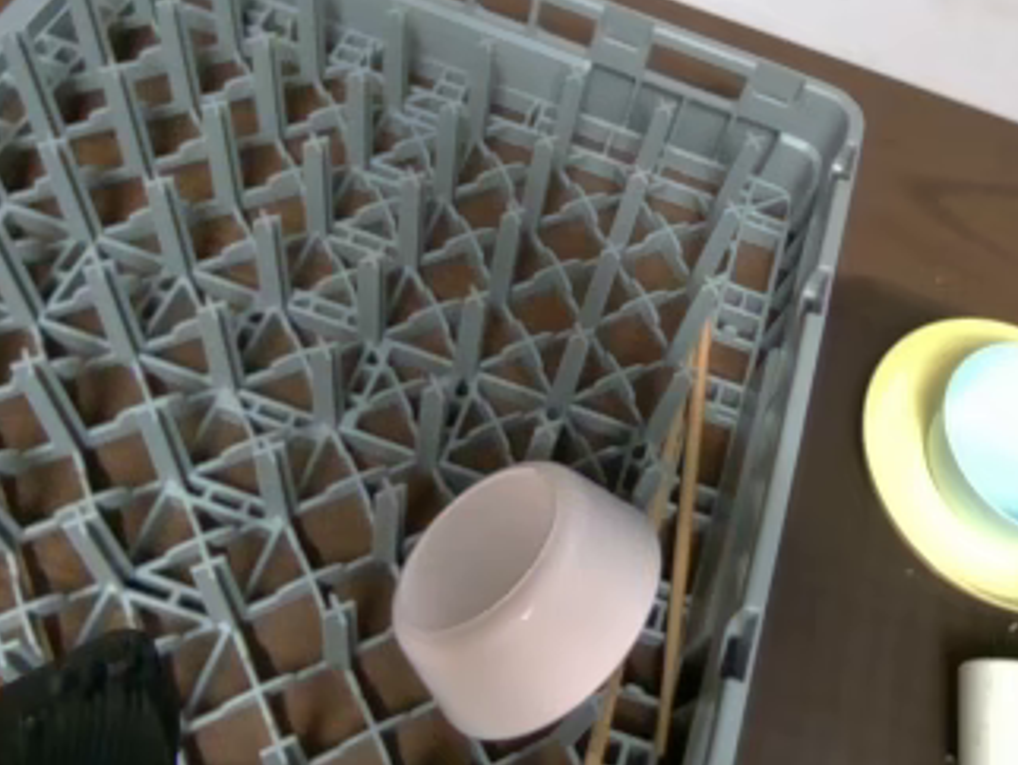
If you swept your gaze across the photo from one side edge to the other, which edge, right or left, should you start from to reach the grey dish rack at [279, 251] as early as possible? left
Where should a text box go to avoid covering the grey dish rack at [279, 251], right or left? right
